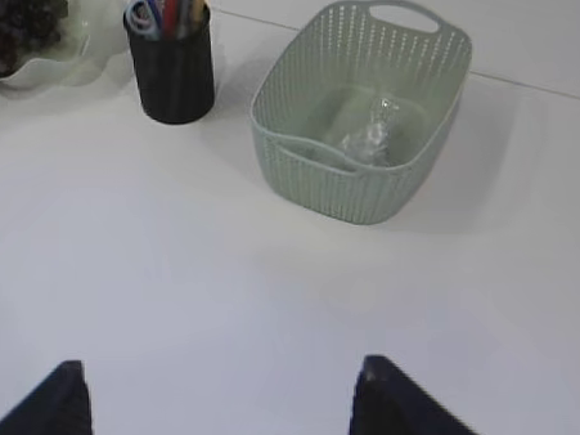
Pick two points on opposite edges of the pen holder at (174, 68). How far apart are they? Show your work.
Actual size ≈ 7.6 cm
Opposite edges: (135, 73), (211, 62)
Size in the image = √((211 − 135)² + (73 − 62)²) = 77 px
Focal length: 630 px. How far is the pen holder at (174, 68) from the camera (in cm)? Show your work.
Distance = focal length × actual size ÷ size in the image = 630 × 7.6 ÷ 77 = 62.2 cm
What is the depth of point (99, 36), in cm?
72.1
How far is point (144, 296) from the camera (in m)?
0.532
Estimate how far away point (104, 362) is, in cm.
49.7
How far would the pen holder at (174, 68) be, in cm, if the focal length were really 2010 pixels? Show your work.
Distance = focal length × actual size ÷ size in the image = 2010 × 7.6 ÷ 77 = 198.4 cm
